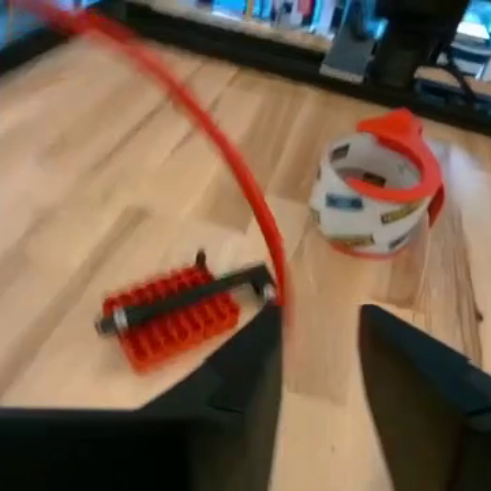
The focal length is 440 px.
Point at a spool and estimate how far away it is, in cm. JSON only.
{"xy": [398, 191], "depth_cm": 28.9}
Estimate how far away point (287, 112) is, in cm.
45.9
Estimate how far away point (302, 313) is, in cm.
27.3
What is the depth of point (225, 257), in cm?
29.6
